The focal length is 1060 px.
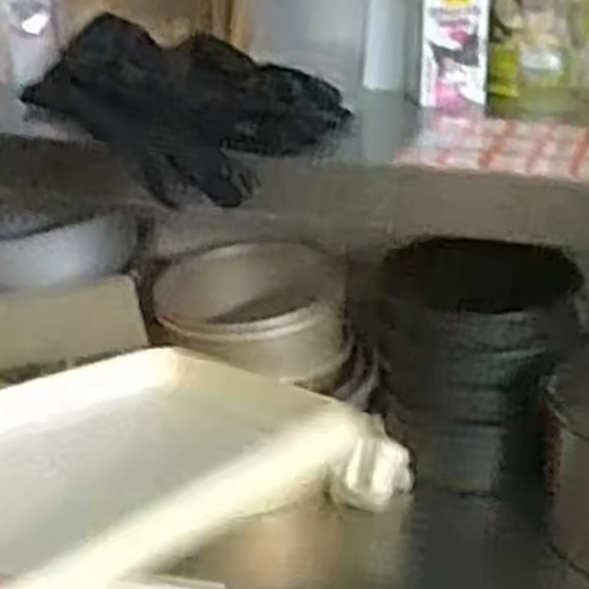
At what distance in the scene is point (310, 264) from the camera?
0.954 m

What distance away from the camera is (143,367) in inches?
29.06

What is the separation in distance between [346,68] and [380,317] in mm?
227

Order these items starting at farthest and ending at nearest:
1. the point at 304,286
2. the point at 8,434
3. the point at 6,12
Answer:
the point at 304,286, the point at 6,12, the point at 8,434

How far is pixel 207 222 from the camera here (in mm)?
968

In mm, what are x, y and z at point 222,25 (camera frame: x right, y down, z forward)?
(-52, -198, 798)

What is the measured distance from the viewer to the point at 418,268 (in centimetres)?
84.2

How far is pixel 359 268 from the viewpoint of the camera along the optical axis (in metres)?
0.902

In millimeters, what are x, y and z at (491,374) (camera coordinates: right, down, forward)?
(152, 62, 810)

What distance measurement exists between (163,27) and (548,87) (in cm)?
28.5

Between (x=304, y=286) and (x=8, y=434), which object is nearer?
(x=8, y=434)

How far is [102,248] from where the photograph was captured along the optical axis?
901 mm

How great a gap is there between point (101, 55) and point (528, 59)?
0.295 metres

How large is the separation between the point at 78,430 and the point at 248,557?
0.638 ft

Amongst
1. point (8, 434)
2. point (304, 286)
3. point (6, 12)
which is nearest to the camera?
point (8, 434)

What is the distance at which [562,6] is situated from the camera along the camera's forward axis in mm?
709

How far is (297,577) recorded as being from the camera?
2.753 ft

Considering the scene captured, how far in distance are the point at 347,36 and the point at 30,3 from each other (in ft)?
0.777

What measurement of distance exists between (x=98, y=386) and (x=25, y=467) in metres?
0.071

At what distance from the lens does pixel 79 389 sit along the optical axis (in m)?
0.722

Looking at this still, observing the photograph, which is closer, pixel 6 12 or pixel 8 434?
pixel 8 434

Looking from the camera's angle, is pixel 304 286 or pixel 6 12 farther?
pixel 304 286

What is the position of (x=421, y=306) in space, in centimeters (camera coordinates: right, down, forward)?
(10.1, 1.0, 84.6)
